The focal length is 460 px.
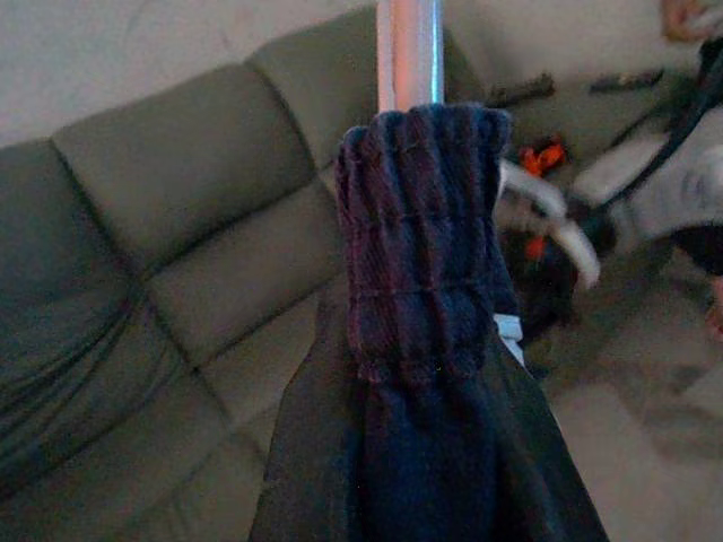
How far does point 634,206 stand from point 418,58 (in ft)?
0.80

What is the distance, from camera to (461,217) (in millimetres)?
65

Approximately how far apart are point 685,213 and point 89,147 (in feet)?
3.25

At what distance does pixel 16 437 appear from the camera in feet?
2.64

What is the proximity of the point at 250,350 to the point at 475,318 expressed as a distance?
91.7 cm

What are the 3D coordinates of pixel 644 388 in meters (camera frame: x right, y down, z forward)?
(0.616, 0.268, 1.003)

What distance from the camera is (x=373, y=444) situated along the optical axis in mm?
60

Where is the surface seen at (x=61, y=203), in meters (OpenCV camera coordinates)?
(-0.587, -0.124, 0.869)

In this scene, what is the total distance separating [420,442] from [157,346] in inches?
38.66

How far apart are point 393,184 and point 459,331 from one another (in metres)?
0.02

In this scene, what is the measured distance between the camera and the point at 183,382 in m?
0.91

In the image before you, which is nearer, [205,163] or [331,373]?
[331,373]

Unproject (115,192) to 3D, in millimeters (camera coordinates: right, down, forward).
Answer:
(-505, -153, 911)

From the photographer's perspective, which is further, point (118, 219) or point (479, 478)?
point (118, 219)

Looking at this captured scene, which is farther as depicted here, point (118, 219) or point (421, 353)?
point (118, 219)

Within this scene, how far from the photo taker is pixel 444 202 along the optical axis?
6.4 centimetres

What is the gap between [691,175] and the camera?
256 millimetres

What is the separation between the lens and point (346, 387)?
6.7cm

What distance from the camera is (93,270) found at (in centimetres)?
89.5

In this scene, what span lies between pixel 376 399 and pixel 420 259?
2.0 centimetres

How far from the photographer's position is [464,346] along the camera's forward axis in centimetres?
6.2
